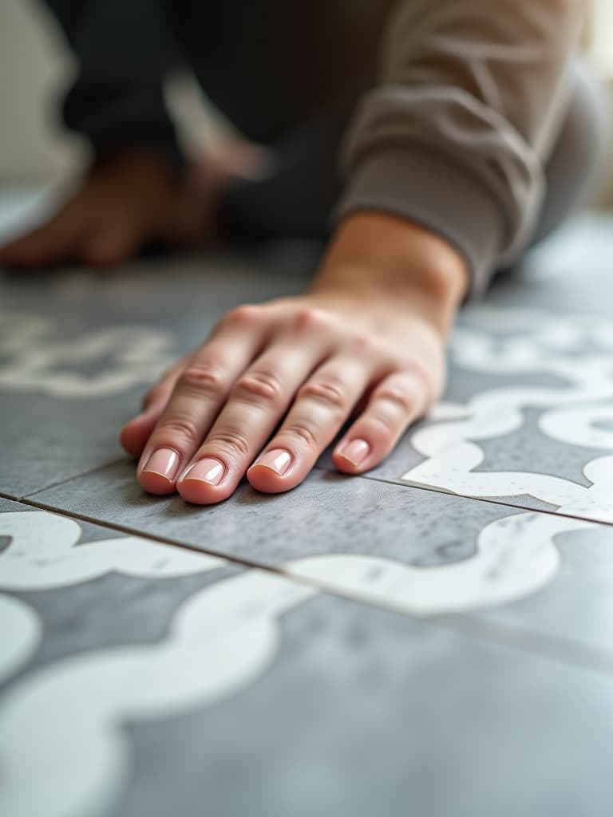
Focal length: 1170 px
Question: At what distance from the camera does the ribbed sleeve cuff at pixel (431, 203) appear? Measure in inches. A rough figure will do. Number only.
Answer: 23

